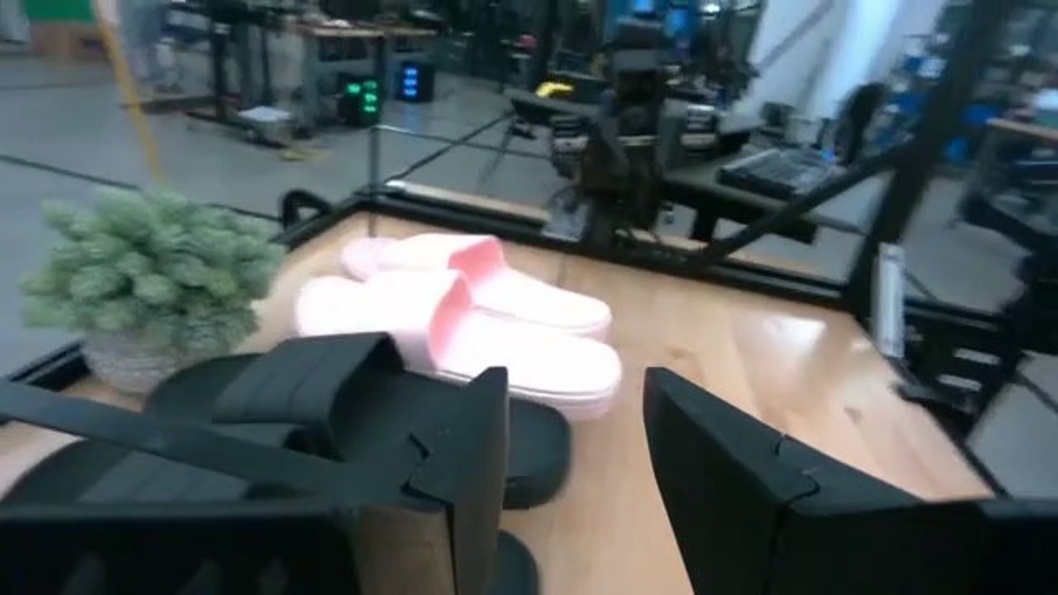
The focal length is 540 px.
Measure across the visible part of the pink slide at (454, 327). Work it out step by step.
True span ~ 23.7 cm
Endpoints: (308, 282), (619, 378)
Span in pixels = sqrt((619 - 308)**2 + (378 - 282)**2) = 325 px
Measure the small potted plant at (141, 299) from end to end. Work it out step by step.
True span ~ 14.1 cm
Endpoints: (114, 385), (175, 195)
Span in pixels = sqrt((175 - 114)**2 + (385 - 195)**2) = 200 px
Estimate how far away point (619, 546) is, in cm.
34.0
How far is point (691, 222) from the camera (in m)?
1.104
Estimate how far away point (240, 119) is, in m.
4.185
